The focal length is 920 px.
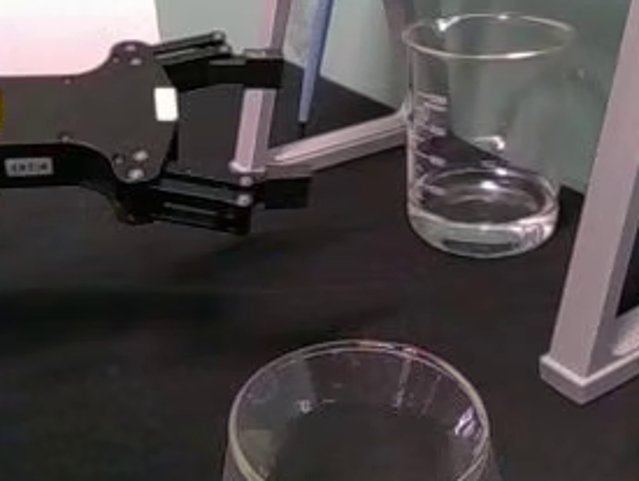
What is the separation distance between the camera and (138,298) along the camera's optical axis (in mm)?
484

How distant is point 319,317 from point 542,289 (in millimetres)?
117

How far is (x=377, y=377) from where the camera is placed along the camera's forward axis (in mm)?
168

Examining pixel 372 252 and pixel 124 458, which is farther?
pixel 372 252

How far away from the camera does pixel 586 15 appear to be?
1.761ft

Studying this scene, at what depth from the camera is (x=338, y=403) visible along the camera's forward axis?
0.169 m

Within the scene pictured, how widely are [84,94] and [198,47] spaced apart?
0.202ft

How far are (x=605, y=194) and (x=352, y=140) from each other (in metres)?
0.291

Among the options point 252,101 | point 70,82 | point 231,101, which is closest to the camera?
point 70,82

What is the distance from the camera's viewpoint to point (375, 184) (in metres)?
0.602

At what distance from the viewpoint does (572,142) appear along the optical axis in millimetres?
580

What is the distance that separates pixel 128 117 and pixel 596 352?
217 millimetres

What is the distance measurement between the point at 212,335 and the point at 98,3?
721mm

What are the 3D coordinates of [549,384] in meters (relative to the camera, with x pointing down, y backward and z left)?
(0.063, -0.407, -0.101)

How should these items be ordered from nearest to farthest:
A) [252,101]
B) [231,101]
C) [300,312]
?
[300,312], [252,101], [231,101]

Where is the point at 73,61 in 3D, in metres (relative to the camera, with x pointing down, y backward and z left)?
(-0.214, -1.079, 0.294)

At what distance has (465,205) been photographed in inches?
19.78

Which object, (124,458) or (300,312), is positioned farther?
(300,312)

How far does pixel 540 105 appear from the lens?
0.475m

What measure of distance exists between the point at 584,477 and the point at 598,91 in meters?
0.272

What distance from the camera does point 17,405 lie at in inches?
16.13

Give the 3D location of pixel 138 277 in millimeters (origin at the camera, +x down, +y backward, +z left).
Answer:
(20, -504, 99)

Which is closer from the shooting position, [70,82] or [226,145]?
[70,82]
